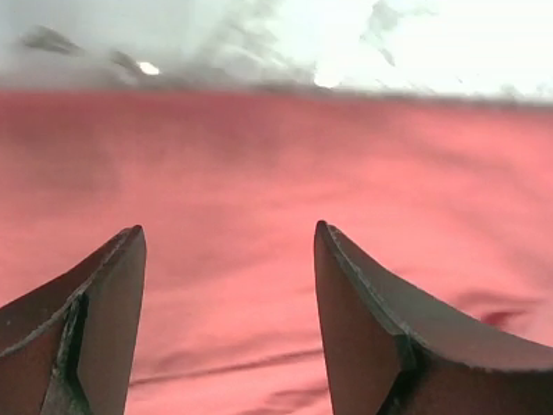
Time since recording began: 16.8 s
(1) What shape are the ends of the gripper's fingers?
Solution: Tapered, with narrow tips
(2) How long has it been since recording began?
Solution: 16.8 s
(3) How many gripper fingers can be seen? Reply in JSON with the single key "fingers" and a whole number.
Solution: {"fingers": 2}
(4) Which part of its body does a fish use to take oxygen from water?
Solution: A fish uses its gills to take oxygen from water.
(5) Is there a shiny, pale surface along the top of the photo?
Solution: Yes, a shiny, pale surface runs along the top.
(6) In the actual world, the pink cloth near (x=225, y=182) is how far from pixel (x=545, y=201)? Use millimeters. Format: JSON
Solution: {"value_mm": 163}
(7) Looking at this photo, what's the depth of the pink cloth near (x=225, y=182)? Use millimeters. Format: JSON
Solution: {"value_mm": 177}
